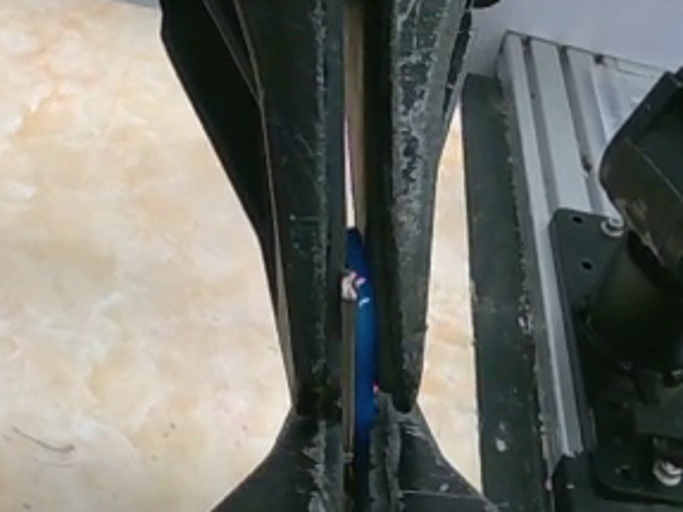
Point x=32, y=427 further away than point x=98, y=151? No.
How far into the scene is point x=122, y=503, counting from the camera, in m? Roughly is fine. Answer in a sentence. The depth at point x=122, y=503 is 0.37 m.
I'd like the distance from the camera to point x=412, y=508. [m] Roughly is fine. Answer in a sentence. From the lens, point x=412, y=508 is about 0.09 m away.
So which is further, point x=619, y=353 or point x=322, y=396? Answer in a sentence. Ranking point x=619, y=353 and point x=322, y=396 by depth, the farther comes out as point x=619, y=353.
I'd like the distance from the camera to point x=500, y=296. [m] Roughly is fine. Answer in a sentence. The distance from the camera to point x=500, y=296 is 0.53 m.
How far from point x=32, y=427 is point x=122, y=503, in m? Roughly is fine. Answer in a sentence. The distance from point x=122, y=503 to point x=32, y=427 is 0.05 m.
